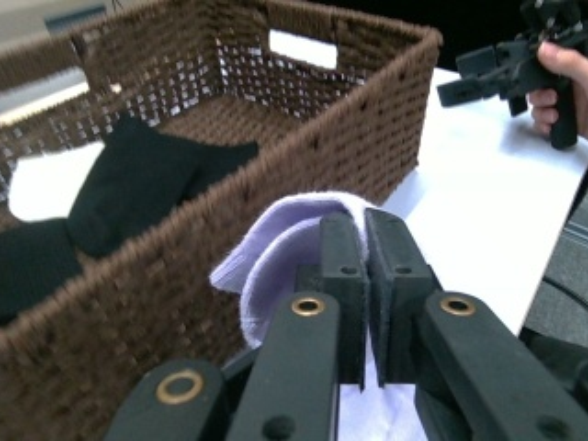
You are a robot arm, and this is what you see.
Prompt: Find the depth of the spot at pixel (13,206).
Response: About 31.5 centimeters.

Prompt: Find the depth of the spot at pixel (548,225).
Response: About 30.9 centimeters.

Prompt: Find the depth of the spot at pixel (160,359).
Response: About 18.6 centimeters.

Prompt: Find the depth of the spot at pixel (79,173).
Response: About 34.6 centimeters.

